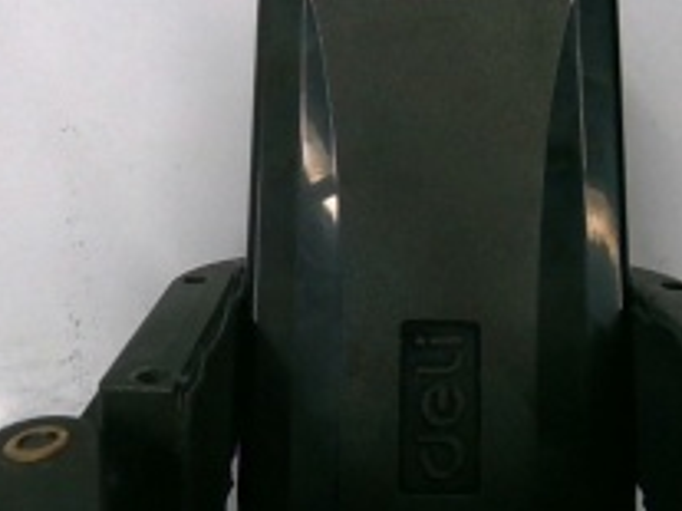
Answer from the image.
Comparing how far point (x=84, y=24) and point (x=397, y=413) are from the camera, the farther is point (x=84, y=24).
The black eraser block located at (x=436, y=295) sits 3.0 inches from the camera.
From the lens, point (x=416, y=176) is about 3.2 inches away.
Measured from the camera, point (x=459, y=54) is 3.3 inches away.
